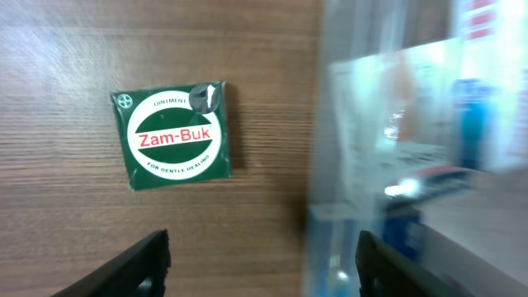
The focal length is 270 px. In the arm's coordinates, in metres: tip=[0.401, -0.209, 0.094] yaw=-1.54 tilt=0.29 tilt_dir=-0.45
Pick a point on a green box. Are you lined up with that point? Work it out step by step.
Green box: at (171, 116)
Spot straight below the gripper: (242, 165)
Gap right in the picture ≈ -0.044 m
Gap up in the picture ≈ 0.038 m
Picture right, in the arm's axes = (cos(yaw), sin(yaw)) = (cos(-1.54), sin(-1.54)) = (0.031, -1.000)
Picture up, in the arm's axes = (-sin(yaw), cos(yaw)) = (1.000, 0.031)
Move = gap right · picture right + gap up · picture up = -0.044 · (0.031, -1.000) + 0.038 · (1.000, 0.031) = (0.037, 0.045) m
Goal = tip + move = (0.401, -0.209) + (0.037, 0.045) = (0.438, -0.164) m
Length of the move = √(0.037² + 0.045²) = 0.058 m
Lined up (within 0.02 m)? 0.058 ≥ 0.02, so no
